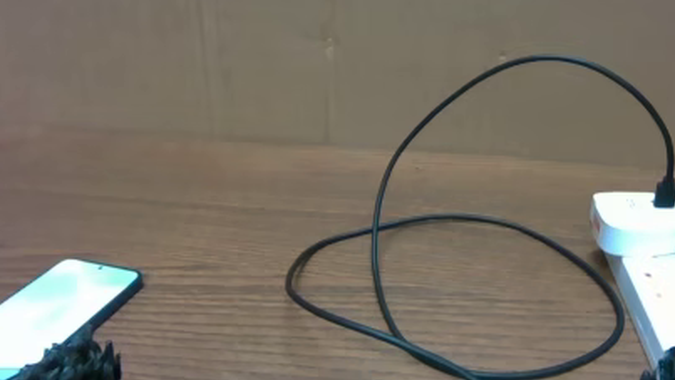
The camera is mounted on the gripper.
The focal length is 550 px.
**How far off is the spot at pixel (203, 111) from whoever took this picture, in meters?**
approx. 0.674 m

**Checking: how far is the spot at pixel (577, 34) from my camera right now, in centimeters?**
approx. 52.8 cm

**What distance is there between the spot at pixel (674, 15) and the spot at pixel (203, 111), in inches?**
approx. 20.8 in

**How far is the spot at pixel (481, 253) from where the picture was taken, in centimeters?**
approx. 43.6 cm

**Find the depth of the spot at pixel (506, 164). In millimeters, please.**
approx. 582 mm

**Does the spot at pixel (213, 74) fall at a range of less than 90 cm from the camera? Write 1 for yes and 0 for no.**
1

